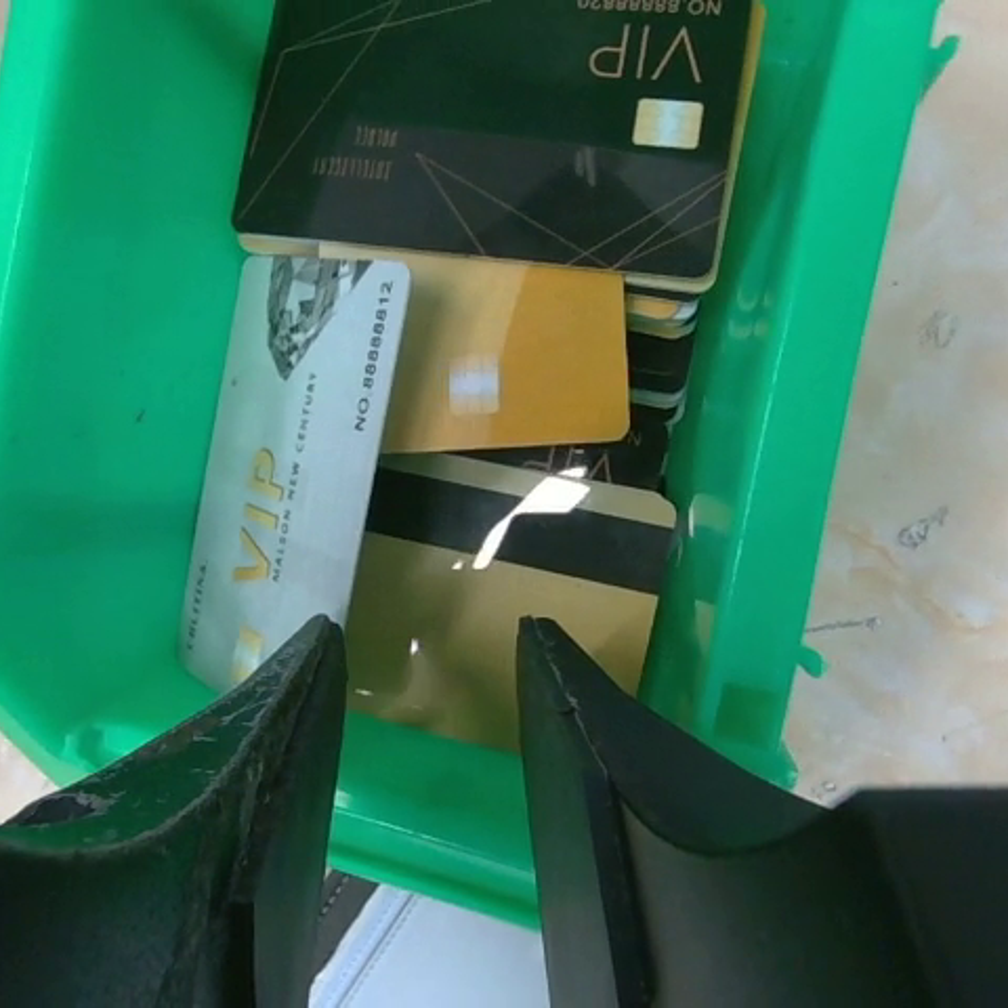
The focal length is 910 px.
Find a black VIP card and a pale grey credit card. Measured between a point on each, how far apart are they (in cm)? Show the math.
Black VIP card: at (479, 127), depth: about 15.9 cm
Pale grey credit card: at (318, 305), depth: about 15.8 cm
Offset across the image: about 4.2 cm
Depth offset = 15.9 - 15.8 = 0.1 cm
Distance = sqrt(offset across the image^2 + depth offset^2) = sqrt(4.2^2 + 0.1^2) = 4.2 cm
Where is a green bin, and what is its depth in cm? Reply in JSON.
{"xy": [95, 299], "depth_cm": 13.8}
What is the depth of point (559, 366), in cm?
15.3
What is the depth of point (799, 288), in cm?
10.6
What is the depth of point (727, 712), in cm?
11.1
